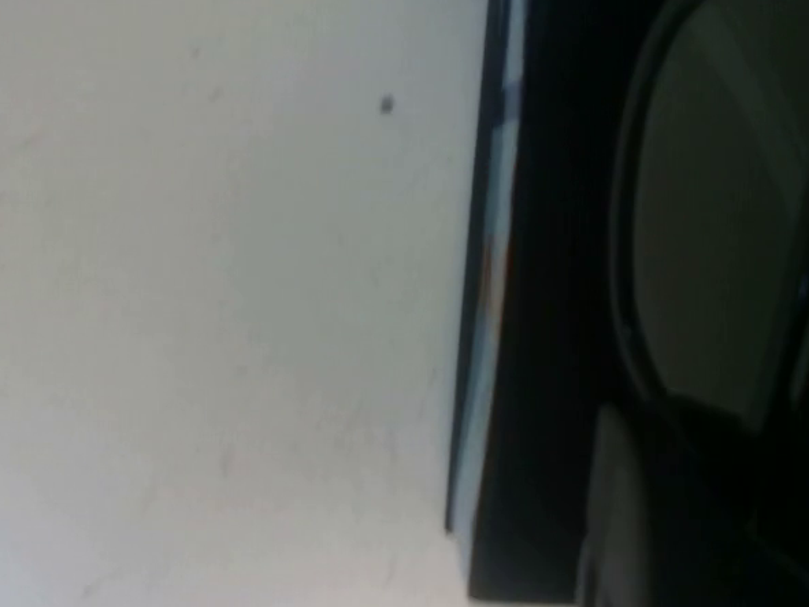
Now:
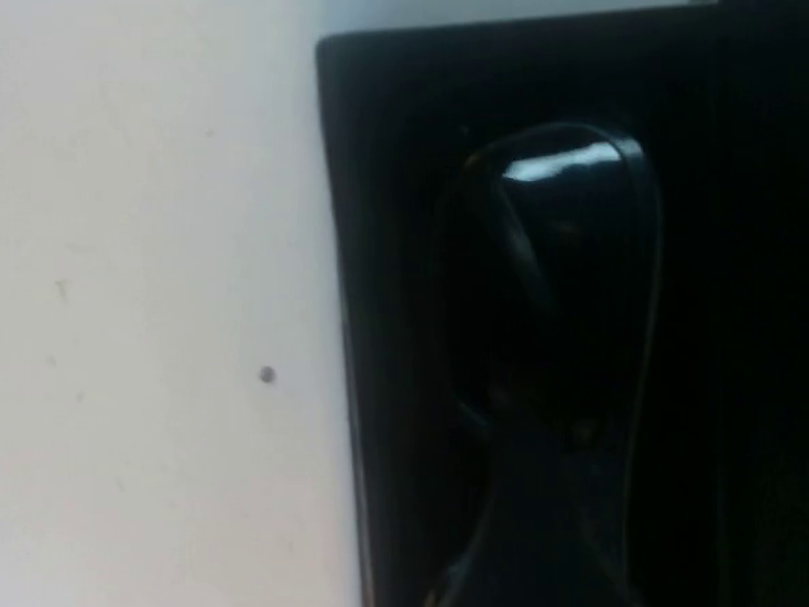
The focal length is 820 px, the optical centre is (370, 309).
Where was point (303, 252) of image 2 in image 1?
[446, 12]
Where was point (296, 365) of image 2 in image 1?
[420, 116]
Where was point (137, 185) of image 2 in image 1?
out of view
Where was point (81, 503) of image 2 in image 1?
[207, 210]
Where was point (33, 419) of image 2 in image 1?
[178, 125]
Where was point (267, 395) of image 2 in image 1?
[389, 140]
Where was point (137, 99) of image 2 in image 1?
out of view
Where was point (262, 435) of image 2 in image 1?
[378, 175]
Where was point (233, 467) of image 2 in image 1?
[347, 201]
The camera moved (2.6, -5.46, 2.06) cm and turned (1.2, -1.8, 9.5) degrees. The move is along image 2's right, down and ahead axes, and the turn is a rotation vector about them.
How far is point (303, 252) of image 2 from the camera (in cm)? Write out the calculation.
Match in image 1: (446, 12)
Lens distortion: small
Without the rotation = (446, 12) rotated by (-1.2, 1.8, -9.5) degrees = (423, 20)
Shift in y = 20 - 252 = -232 px
Pixels from centre = 20 - 309 = -289 px
Depth = (focal length × move down - pixels from centre × move ahead) / shift = (820 × (-5.46) - (-289) × 2.06) / (-232) = (-4477.2 - (-595.34)) / (-232) = -3881.86 / (-232) = 16.7 cm
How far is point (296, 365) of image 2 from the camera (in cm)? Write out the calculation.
Match in image 1: (420, 116)
Lens distortion: small
Without the rotation = (420, 116) rotated by (-1.2, 1.8, -9.5) degrees = (414, 126)
Shift in y = 126 - 365 = -239 px
Pixels from centre = 126 - 309 = -183 px
Depth = (focal length × move down - pixels from centre × move ahead) / shift = (820 × (-5.46) - (-183) × 2.06) / (-239) = (-4477.2 - (-376.98)) / (-239) = -4100.22 / (-239) = 17.2 cm
